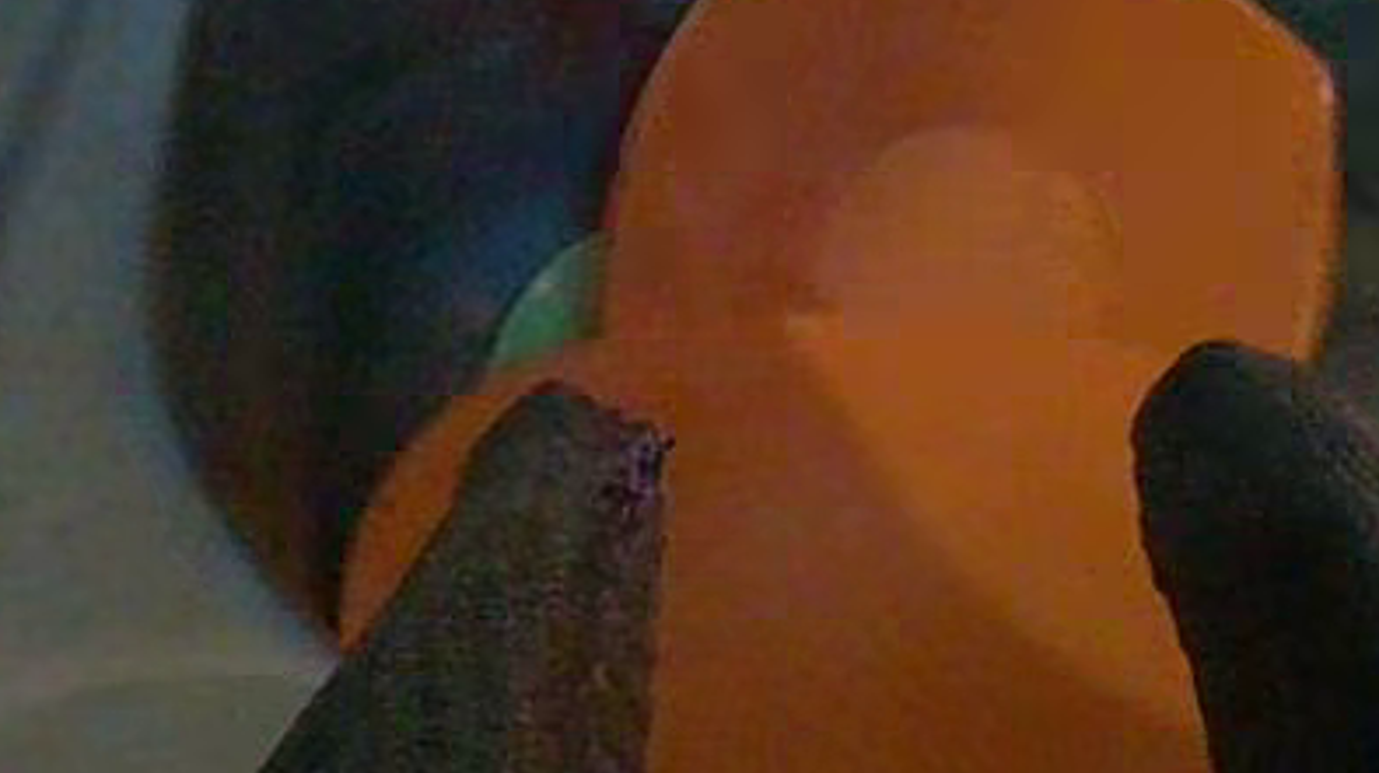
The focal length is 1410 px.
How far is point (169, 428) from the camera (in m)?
0.14
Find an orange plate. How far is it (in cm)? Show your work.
Location: (985, 110)
Endpoints: (643, 100), (1332, 139)
Span in the image = √((1332 - 643)² + (139 - 100)²) = 690 px
Physical span ≈ 17.7 cm
Depth = focal length · physical span / span in the image = 1410 · 17.7 / 690 = 36.2 cm
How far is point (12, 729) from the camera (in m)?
0.10
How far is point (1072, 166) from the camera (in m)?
0.39
